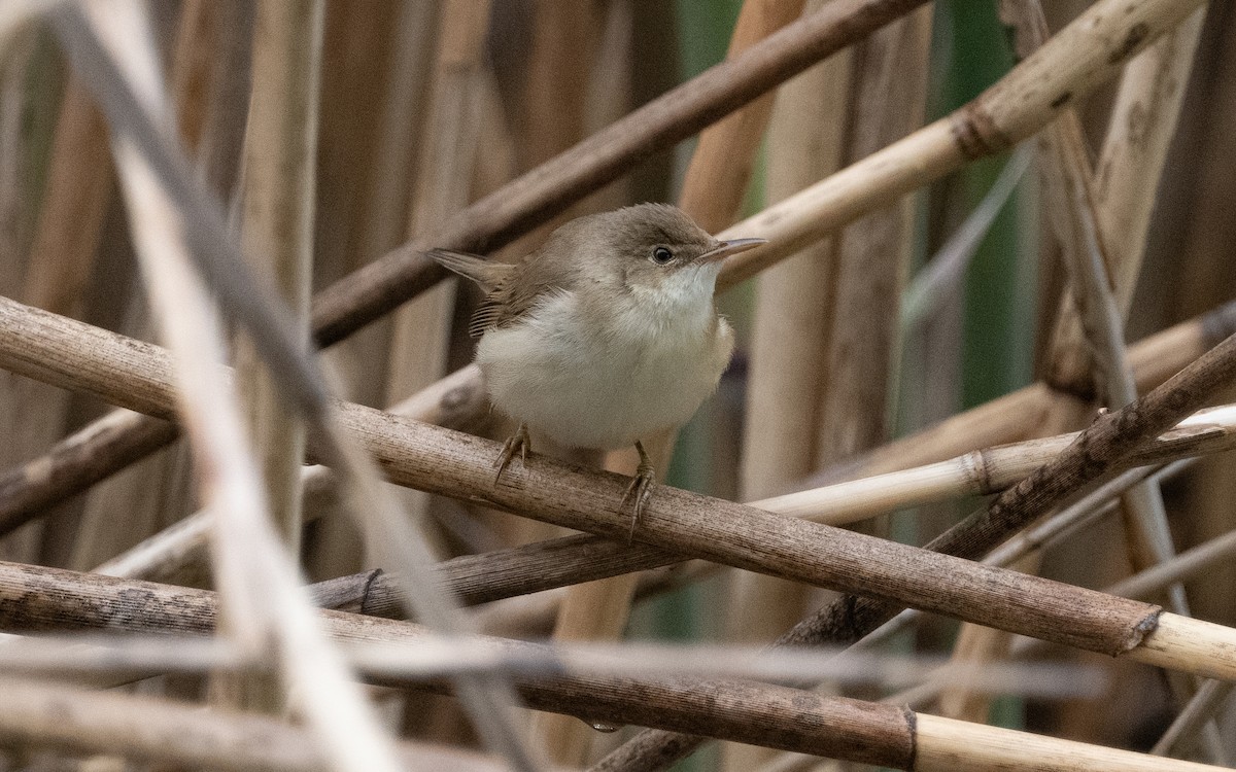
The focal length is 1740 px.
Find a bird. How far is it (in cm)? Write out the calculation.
Location: (604, 332)
Edges: (494, 461), (761, 239)
Apparent size = √((761 - 494)² + (461 - 239)²) = 347 px
Real size ≈ 6.7 cm
Distance from the camera = focal length · real size / apparent size = 1740 · 6.7 / 347 = 33.6 cm
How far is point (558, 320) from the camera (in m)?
0.335
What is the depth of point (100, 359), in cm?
27.7
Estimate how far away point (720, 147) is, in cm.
33.8
